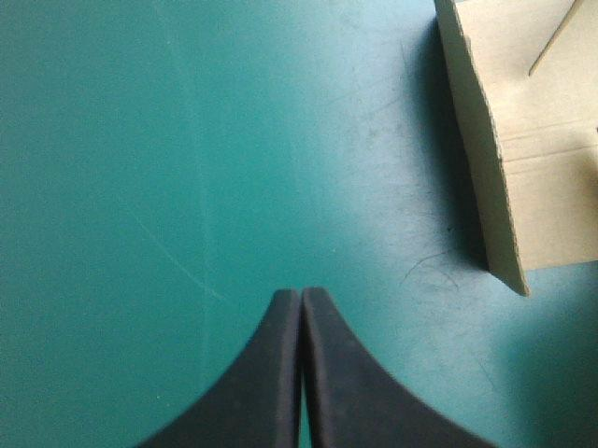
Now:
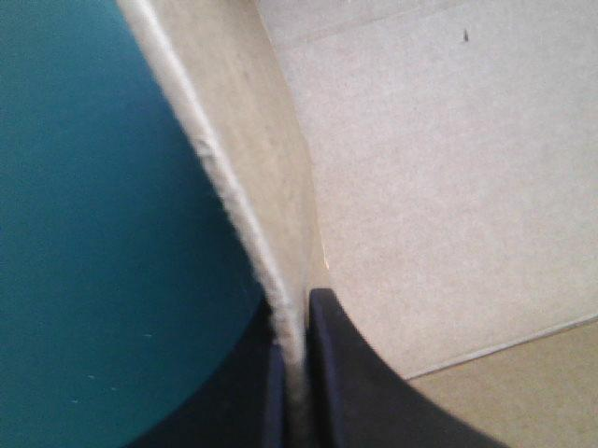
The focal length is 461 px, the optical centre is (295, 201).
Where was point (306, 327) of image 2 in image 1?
on the gripper
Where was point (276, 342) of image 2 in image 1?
on the gripper
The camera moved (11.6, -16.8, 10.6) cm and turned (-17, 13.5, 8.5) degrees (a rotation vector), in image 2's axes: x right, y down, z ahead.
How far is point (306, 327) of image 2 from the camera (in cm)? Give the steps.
In image 1: it moves with the camera, so can't triangulate
Estimated depth: about 10.0 cm
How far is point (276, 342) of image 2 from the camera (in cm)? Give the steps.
In image 1: it moves with the camera, so can't triangulate
Estimated depth: about 8.9 cm
